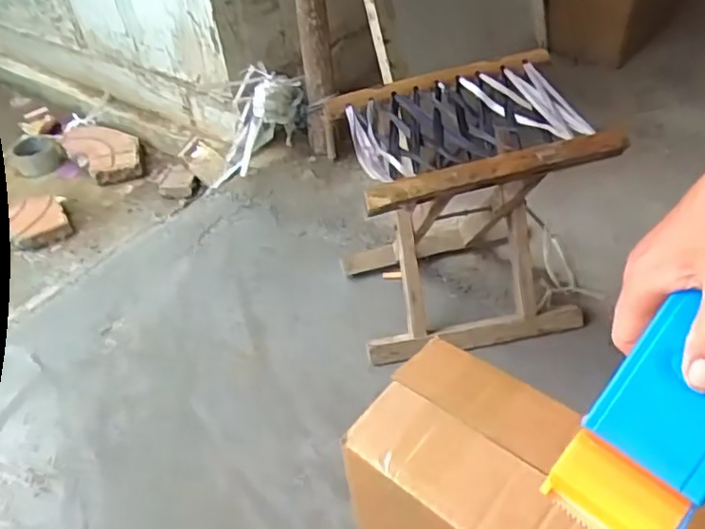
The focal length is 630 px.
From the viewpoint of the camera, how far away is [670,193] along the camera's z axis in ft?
3.63

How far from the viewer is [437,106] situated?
0.73 metres

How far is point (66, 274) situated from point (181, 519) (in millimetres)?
506

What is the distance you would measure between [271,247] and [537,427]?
1.970 feet

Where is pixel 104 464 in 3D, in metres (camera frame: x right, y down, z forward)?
(-0.285, 0.230, 0.729)

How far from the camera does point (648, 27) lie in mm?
1458

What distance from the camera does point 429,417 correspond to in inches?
18.24

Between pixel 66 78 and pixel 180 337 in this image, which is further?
pixel 66 78

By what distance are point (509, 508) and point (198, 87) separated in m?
0.94

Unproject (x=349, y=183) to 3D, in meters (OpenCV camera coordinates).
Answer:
(-0.006, -0.135, 1.051)

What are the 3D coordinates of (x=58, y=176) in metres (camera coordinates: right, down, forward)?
(-0.576, -0.172, 1.240)

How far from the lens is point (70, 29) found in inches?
50.62

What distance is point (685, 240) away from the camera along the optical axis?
1.032ft

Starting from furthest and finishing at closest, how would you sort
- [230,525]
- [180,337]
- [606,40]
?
[606,40] → [180,337] → [230,525]

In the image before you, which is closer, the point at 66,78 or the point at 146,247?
the point at 146,247

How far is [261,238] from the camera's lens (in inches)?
39.10

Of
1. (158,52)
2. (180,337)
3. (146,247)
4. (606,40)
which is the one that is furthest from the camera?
(606,40)

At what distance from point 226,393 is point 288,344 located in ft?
0.34

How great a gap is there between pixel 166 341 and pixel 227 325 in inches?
3.33

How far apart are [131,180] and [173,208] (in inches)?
5.57

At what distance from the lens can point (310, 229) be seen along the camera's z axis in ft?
3.25

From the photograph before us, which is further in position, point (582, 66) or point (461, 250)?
point (582, 66)

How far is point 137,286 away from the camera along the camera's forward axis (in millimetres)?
925
